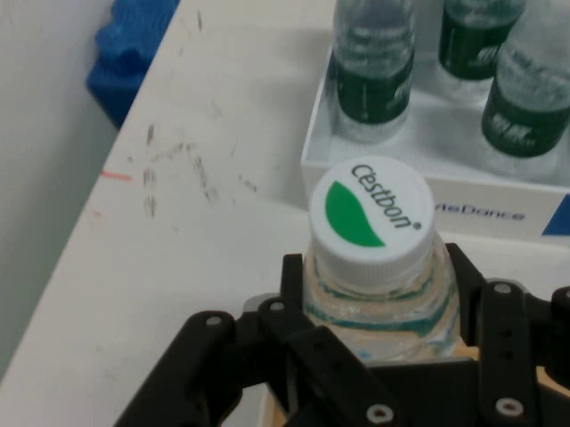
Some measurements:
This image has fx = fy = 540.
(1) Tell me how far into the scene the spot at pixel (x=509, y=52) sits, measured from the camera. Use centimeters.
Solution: 34.6 cm
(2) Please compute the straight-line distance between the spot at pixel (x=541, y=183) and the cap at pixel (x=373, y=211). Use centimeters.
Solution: 34.5 cm
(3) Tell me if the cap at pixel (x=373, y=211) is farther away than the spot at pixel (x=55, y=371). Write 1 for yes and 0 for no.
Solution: 0
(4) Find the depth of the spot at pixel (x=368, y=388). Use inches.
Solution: 3.9 in
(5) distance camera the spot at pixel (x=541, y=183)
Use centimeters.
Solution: 43.5 cm
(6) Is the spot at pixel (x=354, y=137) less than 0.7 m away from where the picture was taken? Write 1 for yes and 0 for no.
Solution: 1
